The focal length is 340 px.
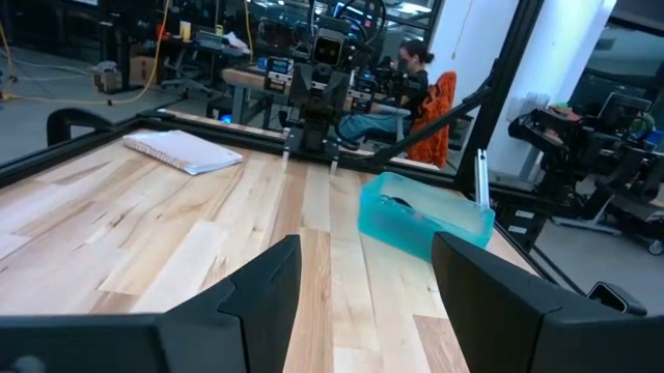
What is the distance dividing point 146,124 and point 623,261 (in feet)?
12.080

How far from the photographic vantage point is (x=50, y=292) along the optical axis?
28.2cm

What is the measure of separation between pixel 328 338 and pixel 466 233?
23.0 cm

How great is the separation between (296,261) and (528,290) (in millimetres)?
56

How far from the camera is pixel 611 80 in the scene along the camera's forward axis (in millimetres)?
4531

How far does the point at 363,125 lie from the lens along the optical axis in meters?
2.599

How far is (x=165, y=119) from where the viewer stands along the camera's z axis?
29.54 inches

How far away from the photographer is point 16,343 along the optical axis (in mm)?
36

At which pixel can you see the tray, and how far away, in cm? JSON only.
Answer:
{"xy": [425, 225], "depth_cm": 45.6}

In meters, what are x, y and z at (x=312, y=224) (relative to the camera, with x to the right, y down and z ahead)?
(-0.033, 0.051, 0.495)

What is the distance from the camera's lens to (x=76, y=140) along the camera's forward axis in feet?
1.796

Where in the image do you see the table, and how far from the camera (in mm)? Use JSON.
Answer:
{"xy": [311, 238], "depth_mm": 458}

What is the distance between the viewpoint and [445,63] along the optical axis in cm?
417.9

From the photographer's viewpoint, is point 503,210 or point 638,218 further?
point 638,218

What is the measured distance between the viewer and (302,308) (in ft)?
1.095

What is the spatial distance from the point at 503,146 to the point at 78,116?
176.15 inches

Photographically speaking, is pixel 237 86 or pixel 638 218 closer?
pixel 237 86

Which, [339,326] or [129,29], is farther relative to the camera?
[129,29]

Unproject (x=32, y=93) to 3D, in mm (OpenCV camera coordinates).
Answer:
(-3086, -979, 3388)
